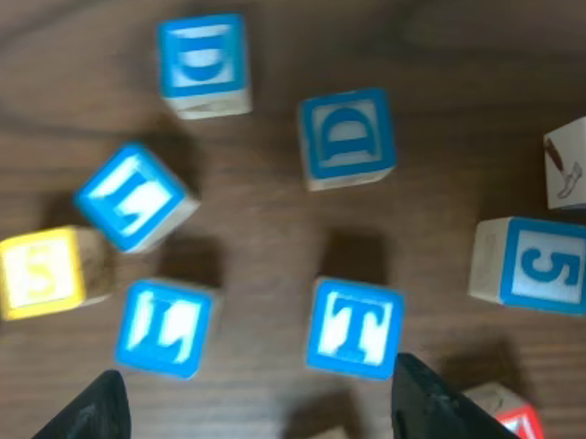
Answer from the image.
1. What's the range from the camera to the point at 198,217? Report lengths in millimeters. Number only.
208
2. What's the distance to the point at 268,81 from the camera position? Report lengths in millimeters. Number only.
213
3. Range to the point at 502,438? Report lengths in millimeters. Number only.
68
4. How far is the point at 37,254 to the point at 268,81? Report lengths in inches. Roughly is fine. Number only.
5
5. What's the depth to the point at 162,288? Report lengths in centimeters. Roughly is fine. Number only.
18
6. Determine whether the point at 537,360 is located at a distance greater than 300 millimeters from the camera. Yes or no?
No
